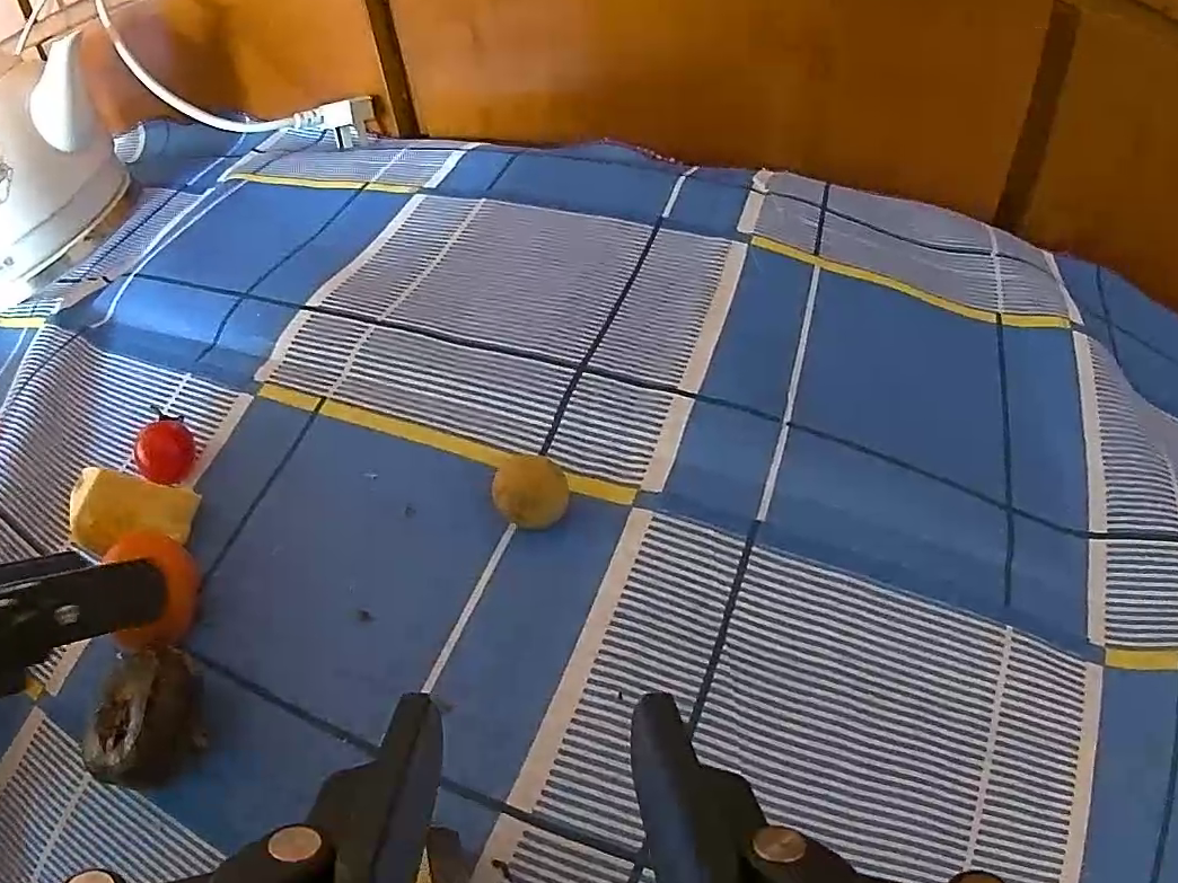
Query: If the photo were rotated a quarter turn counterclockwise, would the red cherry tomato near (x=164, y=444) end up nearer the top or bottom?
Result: bottom
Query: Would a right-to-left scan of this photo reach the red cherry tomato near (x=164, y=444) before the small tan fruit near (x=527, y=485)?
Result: no
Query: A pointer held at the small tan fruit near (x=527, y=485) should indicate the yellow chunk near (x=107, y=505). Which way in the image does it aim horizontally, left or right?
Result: left
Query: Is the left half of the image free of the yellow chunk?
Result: no
